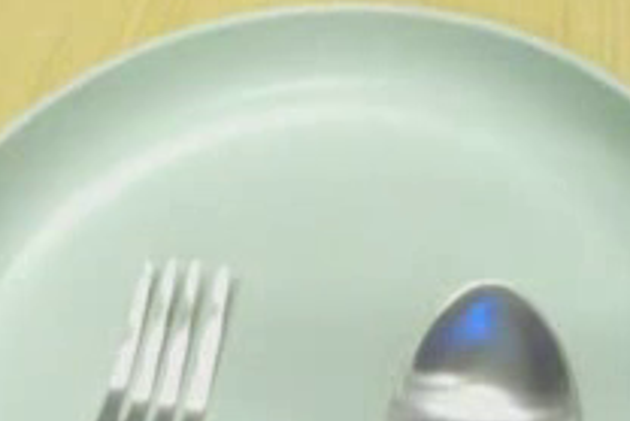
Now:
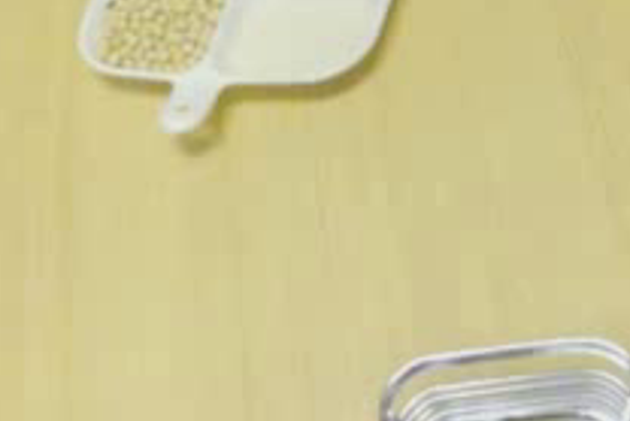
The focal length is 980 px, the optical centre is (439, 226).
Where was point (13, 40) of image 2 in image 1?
out of view
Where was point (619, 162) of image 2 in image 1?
out of view
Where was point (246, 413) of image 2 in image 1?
out of view
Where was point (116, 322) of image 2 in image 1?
out of view
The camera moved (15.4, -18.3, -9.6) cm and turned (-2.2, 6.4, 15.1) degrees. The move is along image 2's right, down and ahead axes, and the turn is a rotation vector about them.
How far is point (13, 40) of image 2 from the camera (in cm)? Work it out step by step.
Match in image 1: out of view, so can't triangulate
Depth by eye ≈ 47.7 cm
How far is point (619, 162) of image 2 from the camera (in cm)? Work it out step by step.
Match in image 1: out of view, so can't triangulate
Depth by eye ≈ 39.0 cm
